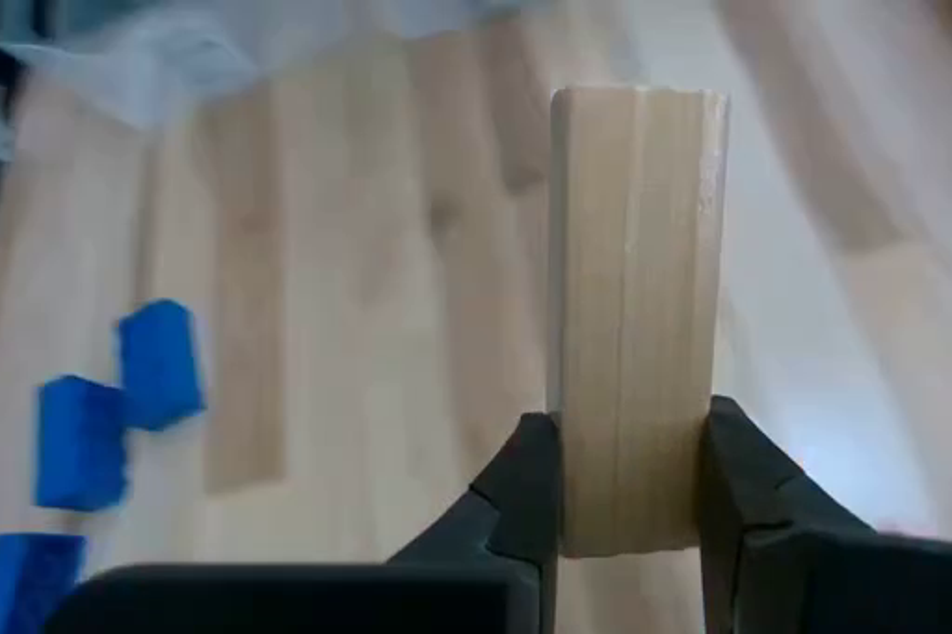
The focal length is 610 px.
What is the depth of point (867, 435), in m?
0.226
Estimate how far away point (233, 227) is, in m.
0.355
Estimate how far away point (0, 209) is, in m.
0.421
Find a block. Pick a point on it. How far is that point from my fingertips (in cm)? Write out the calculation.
Where the fingertips would meet: pixel (592, 443), depth ≈ 10.9 cm
Block: pixel (158, 369), depth ≈ 30.3 cm
Ahead = object depth - fingertip depth = 30.3 - 10.9 = 19.4 cm
Right of the fingertips ≈ -19.9 cm
Down from the fingertips ≈ -0.4 cm
Distance = √(ahead² + right² + down²) = √(19.4² + (-19.9)² + (-0.4)²) = 27.8 cm
